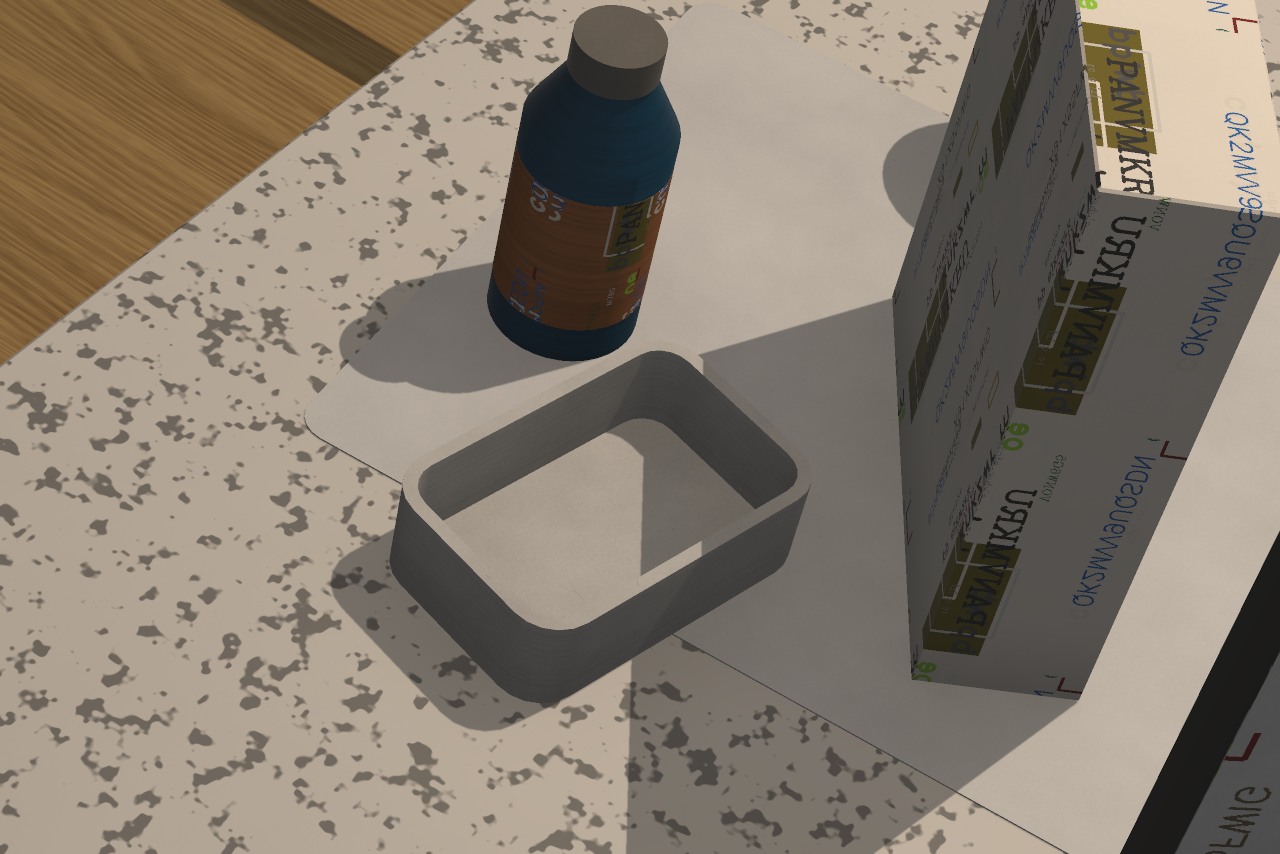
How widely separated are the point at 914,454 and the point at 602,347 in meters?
0.111

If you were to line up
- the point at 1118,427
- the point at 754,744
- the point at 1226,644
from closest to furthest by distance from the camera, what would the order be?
the point at 1226,644 < the point at 1118,427 < the point at 754,744

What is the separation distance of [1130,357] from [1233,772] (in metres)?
0.155

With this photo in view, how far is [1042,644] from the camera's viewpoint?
0.951 m

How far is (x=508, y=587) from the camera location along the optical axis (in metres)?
0.917

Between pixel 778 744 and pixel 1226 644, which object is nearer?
pixel 1226 644

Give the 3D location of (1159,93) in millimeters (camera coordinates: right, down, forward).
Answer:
(141, -91, 844)

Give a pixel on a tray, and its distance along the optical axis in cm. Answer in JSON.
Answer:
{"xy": [597, 519], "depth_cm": 98.4}

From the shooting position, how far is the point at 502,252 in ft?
3.346

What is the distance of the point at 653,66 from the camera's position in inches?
37.75

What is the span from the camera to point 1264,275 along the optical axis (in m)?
0.834

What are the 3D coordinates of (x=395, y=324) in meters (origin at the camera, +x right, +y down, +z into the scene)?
(-0.081, -0.034, 1.031)

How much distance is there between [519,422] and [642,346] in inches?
2.12

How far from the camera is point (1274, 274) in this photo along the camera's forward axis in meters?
1.125

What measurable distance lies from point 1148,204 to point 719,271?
0.280m

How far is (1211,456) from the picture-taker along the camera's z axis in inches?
41.54

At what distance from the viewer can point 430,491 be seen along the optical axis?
954 millimetres

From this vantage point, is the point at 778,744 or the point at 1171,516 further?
the point at 1171,516
